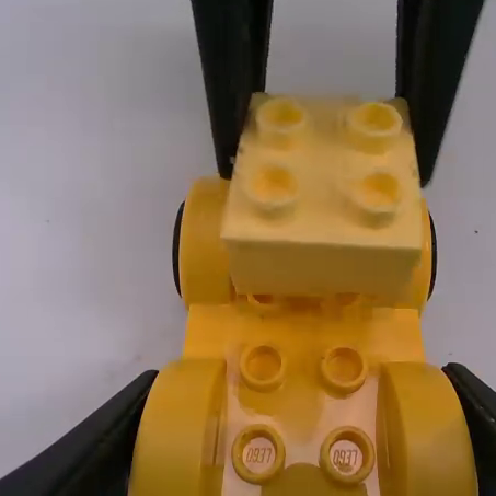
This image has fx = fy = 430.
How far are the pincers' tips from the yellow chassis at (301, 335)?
About 14 millimetres straight-line.

